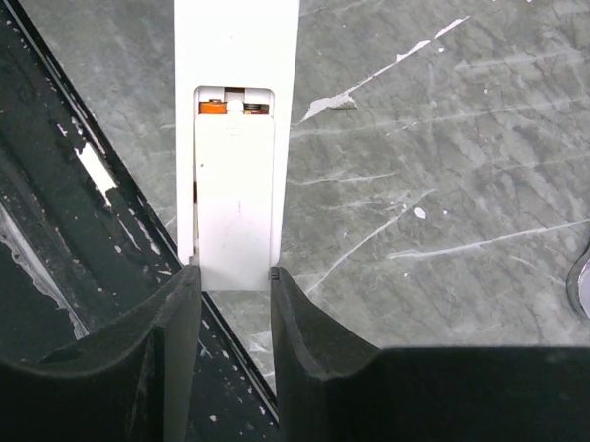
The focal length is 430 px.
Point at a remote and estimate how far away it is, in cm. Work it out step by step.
Position in the image: (238, 42)
Edge pixels: (175, 136), (288, 136)
Apparent size = 288 − 175 = 113 px
Physical size ≈ 3.5 cm
Distance = focal length × physical size ÷ apparent size = 430 × 3.5 ÷ 113 = 13.3 cm
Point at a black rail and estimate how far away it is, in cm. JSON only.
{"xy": [19, 181], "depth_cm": 24.8}
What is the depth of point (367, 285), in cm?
26.3
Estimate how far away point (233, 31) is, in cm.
12.2
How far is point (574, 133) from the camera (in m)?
0.260
